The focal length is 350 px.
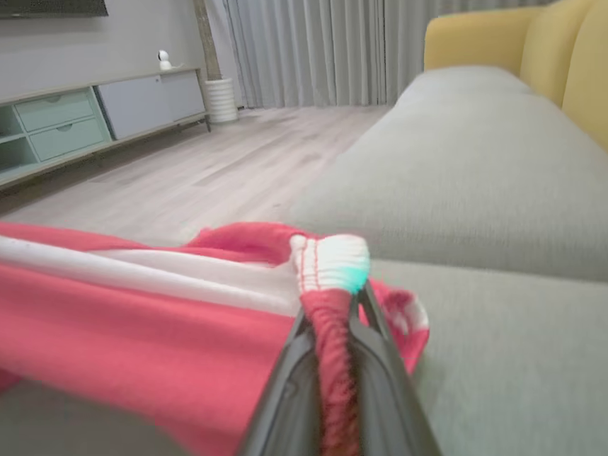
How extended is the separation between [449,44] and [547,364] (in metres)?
2.63

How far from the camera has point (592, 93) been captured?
0.87m

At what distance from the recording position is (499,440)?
15.5cm

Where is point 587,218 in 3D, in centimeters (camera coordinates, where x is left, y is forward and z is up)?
(-35.3, 40.3, 1.3)

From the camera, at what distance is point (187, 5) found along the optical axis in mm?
3100

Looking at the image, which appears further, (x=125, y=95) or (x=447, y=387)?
(x=125, y=95)

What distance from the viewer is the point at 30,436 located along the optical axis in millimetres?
201

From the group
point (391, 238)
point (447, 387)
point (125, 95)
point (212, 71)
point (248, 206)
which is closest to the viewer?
point (447, 387)

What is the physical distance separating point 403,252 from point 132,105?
7.944 ft

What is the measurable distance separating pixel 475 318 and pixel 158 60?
125.41 inches

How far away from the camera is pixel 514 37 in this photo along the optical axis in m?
2.08

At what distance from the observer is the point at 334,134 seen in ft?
8.23

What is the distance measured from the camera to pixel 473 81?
151.6 cm

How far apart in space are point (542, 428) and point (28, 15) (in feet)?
9.04

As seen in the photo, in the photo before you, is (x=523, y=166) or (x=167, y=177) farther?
(x=167, y=177)

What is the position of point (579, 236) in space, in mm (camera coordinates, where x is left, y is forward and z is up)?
(-330, 387, -9)

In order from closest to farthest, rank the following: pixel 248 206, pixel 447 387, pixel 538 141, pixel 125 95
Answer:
pixel 447 387 → pixel 538 141 → pixel 248 206 → pixel 125 95

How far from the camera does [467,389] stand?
18.4 cm

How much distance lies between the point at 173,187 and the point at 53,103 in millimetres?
809

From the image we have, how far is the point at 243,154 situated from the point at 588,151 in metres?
1.94

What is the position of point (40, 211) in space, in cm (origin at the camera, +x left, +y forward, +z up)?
(124.9, 176.0, 7.6)

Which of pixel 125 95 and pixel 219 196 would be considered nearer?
pixel 219 196

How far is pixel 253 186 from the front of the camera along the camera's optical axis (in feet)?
5.61
